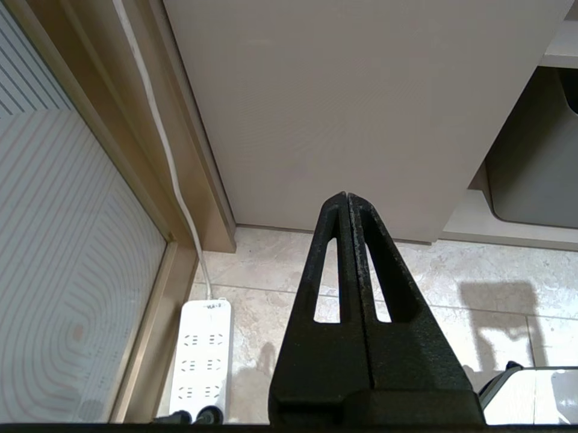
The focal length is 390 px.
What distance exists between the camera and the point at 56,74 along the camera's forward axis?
39.6 centimetres

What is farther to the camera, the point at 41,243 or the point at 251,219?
the point at 251,219

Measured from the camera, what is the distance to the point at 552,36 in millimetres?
387

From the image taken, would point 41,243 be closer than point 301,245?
Yes

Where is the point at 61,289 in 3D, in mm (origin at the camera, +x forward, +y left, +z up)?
(440, 247, -80)

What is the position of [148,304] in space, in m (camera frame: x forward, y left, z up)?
(0.653, 0.228, -0.142)

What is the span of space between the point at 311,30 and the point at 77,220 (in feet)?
1.093

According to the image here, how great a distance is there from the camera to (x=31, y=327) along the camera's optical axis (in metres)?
0.402

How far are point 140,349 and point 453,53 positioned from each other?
1.962ft

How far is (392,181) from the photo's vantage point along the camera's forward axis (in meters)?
0.627

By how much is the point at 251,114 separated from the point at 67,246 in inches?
10.80

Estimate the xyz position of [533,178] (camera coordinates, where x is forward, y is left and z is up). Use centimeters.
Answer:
(64.2, -41.3, 6.4)

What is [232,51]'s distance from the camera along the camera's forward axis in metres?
0.457

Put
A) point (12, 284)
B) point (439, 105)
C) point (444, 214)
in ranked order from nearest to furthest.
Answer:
point (12, 284), point (439, 105), point (444, 214)

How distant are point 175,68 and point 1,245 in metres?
0.252

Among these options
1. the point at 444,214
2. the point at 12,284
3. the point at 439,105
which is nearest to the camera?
the point at 12,284

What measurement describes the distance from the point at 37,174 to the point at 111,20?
0.538 feet

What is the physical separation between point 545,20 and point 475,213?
1.537ft

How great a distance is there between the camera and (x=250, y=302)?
2.487 feet

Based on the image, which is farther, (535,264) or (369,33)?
(535,264)

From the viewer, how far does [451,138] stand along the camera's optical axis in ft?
1.731

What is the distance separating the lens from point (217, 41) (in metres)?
0.449

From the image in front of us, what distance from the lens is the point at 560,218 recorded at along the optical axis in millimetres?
724
